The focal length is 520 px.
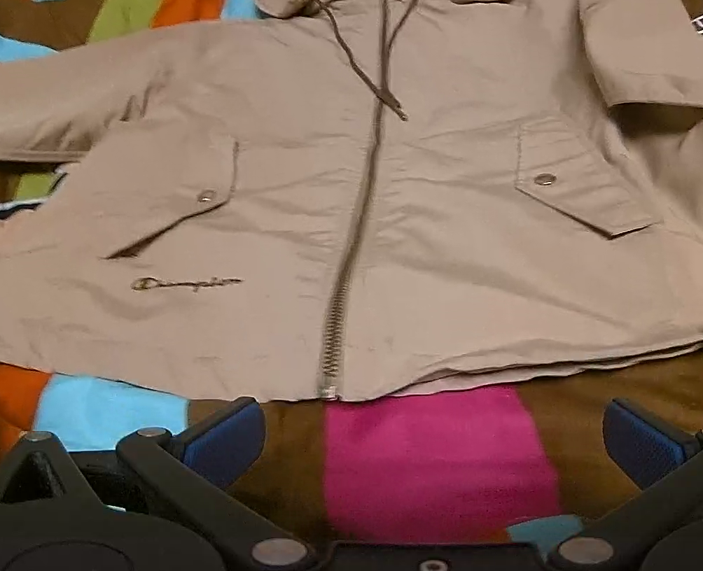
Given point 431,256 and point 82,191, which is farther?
point 82,191

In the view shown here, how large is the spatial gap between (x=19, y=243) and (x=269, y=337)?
239 millimetres

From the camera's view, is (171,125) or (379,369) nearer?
(379,369)

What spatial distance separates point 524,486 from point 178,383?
0.545ft

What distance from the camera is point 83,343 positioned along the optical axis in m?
0.268

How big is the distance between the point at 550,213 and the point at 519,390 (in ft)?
0.432

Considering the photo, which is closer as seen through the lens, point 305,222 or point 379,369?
point 379,369

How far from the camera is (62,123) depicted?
1.417 ft

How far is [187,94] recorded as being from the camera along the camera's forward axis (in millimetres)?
491

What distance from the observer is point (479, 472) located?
192 mm

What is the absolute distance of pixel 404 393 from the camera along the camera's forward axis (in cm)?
22.6

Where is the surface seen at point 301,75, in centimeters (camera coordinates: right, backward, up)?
(-5.5, -49.2, 20.8)

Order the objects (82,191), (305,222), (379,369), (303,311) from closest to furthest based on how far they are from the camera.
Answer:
(379,369) → (303,311) → (305,222) → (82,191)

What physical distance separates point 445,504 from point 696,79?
309 mm

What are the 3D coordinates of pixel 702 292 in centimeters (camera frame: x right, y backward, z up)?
(17.9, -22.6, -0.4)

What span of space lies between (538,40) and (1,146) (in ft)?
1.716

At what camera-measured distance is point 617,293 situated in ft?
0.789

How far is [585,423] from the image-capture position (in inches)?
7.83

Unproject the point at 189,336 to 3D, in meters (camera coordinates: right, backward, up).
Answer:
(-0.087, -0.269, -0.027)

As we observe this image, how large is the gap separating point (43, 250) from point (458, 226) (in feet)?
0.962

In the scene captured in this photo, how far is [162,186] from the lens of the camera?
1.294ft

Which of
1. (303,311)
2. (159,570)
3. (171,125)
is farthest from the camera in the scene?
(171,125)

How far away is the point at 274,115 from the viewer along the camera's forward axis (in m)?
0.462
